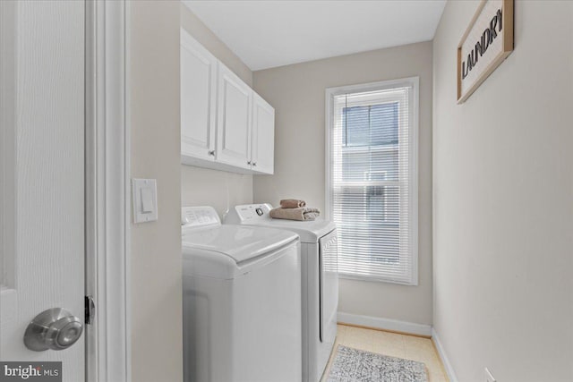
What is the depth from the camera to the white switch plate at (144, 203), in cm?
75.4
